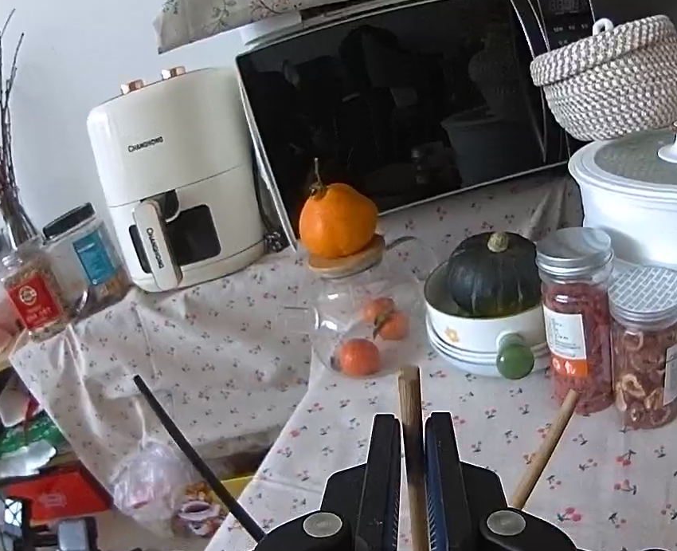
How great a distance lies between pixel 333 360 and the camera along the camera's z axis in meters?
0.536

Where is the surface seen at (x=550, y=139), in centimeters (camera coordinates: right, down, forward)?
(26.6, -17.8, 57.1)

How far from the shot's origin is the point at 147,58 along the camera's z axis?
800mm

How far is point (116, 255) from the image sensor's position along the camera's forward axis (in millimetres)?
719

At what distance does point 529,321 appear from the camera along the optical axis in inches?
15.40

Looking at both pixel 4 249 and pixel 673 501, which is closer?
pixel 673 501

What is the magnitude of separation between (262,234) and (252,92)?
0.228m

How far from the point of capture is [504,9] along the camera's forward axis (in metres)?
0.504

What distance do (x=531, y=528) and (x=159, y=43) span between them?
0.526 m

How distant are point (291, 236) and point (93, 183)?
51.2cm

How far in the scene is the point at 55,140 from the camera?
837mm

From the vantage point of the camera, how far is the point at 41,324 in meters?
0.685

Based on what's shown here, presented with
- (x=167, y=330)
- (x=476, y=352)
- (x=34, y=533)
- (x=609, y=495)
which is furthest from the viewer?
(x=34, y=533)

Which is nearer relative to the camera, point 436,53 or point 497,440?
point 497,440

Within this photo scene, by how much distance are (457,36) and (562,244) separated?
0.323 meters

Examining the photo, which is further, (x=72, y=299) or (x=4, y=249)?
(x=4, y=249)

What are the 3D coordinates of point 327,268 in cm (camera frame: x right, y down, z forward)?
(-1.1, -0.7, 48.9)

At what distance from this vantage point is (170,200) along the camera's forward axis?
2.062 ft

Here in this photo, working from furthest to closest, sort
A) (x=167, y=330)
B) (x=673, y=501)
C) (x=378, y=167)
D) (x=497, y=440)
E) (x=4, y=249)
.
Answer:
(x=4, y=249) > (x=167, y=330) > (x=378, y=167) > (x=497, y=440) > (x=673, y=501)

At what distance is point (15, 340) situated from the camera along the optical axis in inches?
30.12

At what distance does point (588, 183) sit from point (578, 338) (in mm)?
123

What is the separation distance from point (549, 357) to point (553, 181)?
0.341 metres

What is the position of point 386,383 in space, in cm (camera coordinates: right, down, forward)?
(4.8, 11.0, 48.9)
